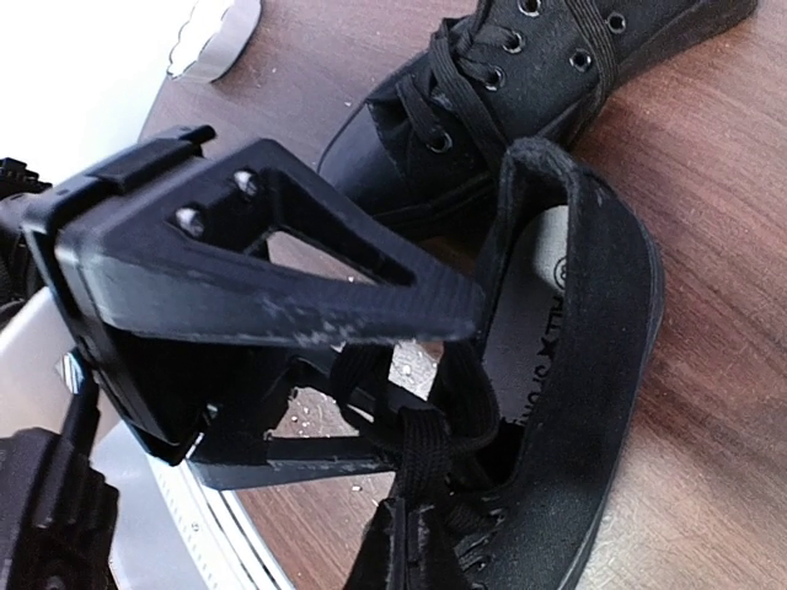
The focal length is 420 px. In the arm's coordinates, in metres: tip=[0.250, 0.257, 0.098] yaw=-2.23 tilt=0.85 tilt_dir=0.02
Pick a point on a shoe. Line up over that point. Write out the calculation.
Shoe: at (590, 332)
Going straight down, the gripper lands at: (452, 494)
Offset right in the picture: about 0.039 m
Offset up in the picture: about 0.044 m
Picture right, in the arm's axes = (cos(yaw), sin(yaw)) = (cos(-2.23), sin(-2.23)) = (-0.612, -0.790)
Picture up, in the arm's axes = (-sin(yaw), cos(yaw)) = (0.790, -0.612)
Move = offset right * picture right + offset up * picture up = 0.039 * (-0.612, -0.790) + 0.044 * (0.790, -0.612) = (0.011, -0.058) m
Goal = tip + move = (0.250, 0.257) + (0.011, -0.058) = (0.261, 0.199) m
Length of the move = sqrt(0.011^2 + (-0.058)^2) = 0.059 m
Lined up to begin with (within 0.02 m)? 0.059 >= 0.02, so no
